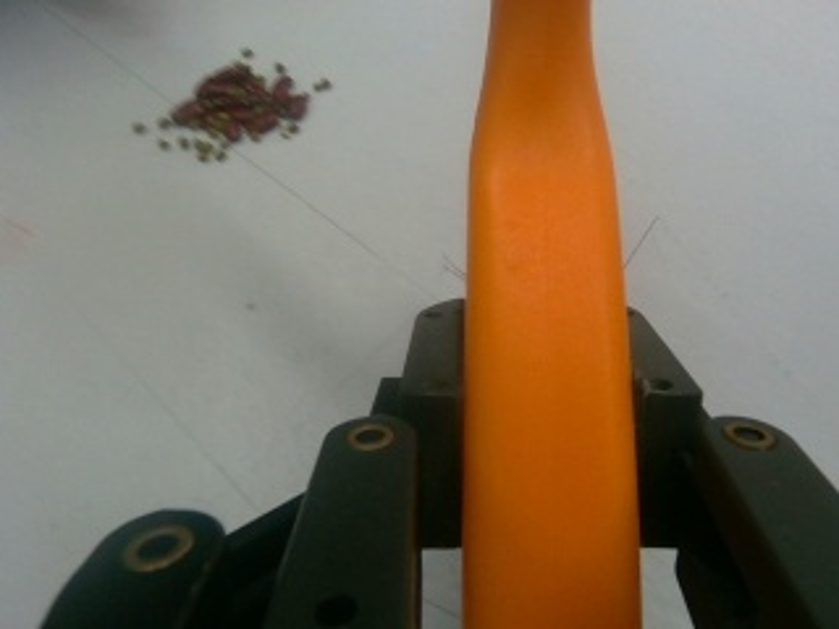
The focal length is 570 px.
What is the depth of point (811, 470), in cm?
6.5
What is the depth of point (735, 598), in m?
0.061
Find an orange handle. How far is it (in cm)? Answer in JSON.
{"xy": [549, 459], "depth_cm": 7.2}
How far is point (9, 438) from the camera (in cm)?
19.0
